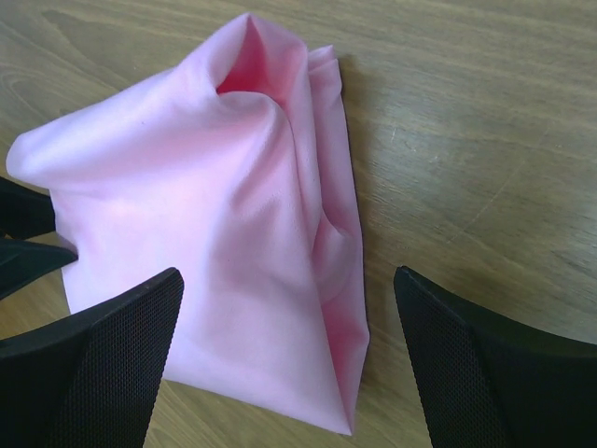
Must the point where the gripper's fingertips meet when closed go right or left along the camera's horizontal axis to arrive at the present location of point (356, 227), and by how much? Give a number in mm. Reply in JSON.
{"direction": "right", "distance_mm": 34}

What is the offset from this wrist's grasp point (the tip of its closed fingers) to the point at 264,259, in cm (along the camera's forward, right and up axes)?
(2.5, -1.1, 0.4)

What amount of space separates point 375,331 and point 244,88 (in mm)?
138

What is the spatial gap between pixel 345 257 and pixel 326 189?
3.5cm

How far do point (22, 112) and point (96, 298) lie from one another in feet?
0.757

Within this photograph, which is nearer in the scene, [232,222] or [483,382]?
[483,382]

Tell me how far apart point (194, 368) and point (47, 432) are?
5.50 inches

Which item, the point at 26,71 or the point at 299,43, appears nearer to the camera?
the point at 299,43

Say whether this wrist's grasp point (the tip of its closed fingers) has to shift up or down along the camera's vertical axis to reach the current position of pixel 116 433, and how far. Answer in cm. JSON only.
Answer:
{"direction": "down", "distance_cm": 3.5}

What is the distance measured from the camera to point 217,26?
22.3cm

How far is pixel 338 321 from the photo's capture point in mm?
188

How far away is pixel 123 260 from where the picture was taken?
255 mm

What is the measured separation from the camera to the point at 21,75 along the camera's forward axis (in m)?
0.357

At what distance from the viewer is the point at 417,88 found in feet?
0.548

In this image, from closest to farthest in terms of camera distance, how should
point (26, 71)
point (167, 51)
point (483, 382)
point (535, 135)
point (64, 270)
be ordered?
point (483, 382) → point (535, 135) → point (167, 51) → point (64, 270) → point (26, 71)

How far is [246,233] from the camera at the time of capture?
17.6 cm

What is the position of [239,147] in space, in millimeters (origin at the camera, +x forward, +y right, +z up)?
(178, -30, 38)

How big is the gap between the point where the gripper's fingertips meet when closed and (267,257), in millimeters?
27

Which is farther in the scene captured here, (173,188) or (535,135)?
(173,188)

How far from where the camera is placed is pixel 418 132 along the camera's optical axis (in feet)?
0.555

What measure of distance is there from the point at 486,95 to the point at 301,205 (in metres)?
0.092

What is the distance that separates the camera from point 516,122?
14.9cm

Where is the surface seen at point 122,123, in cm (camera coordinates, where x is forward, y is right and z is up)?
(19.3, -9.5, 5.4)

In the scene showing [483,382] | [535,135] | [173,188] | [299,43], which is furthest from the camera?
[173,188]

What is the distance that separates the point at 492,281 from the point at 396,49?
0.114m

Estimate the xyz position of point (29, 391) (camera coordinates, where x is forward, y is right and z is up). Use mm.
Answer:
(66, -50, -30)

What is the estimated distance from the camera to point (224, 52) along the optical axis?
6.02 inches
